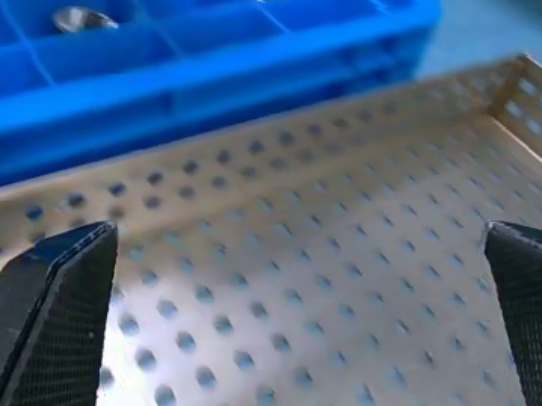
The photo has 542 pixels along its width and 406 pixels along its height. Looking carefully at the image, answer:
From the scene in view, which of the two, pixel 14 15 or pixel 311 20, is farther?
pixel 311 20

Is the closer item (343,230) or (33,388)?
(33,388)

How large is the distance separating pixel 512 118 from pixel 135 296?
226mm

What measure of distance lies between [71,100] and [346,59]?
12.8 cm

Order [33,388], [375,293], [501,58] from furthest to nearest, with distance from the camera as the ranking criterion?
[501,58] > [375,293] > [33,388]

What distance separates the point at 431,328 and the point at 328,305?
0.04 metres

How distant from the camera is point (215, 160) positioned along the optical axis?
230 mm

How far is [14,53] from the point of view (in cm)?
23.1

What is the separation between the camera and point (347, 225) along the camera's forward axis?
0.833 ft

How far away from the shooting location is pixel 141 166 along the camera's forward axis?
0.21m

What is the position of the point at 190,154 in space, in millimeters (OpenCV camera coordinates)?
(-29, -18, 218)

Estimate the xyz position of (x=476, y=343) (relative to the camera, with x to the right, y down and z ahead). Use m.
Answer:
(0.076, 0.052, 0.229)

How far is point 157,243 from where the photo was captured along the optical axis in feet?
0.74

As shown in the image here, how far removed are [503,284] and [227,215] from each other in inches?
6.03

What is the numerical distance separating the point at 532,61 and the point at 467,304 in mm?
144

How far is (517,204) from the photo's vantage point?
0.942 ft

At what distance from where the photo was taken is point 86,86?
19.5 centimetres

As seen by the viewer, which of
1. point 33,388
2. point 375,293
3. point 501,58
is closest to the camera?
point 33,388

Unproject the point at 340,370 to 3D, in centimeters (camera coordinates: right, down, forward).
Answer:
(2.4, 5.7, 20.8)

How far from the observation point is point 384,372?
0.21 metres

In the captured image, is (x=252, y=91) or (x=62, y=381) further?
(x=252, y=91)

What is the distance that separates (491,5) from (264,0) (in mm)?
210

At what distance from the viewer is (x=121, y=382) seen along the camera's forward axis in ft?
0.61
